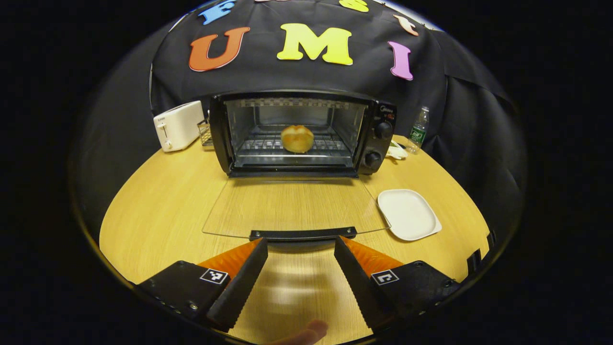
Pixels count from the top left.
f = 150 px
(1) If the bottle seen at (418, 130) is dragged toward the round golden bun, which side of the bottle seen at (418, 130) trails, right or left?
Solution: right
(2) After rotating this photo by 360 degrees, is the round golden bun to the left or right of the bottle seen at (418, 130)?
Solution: left
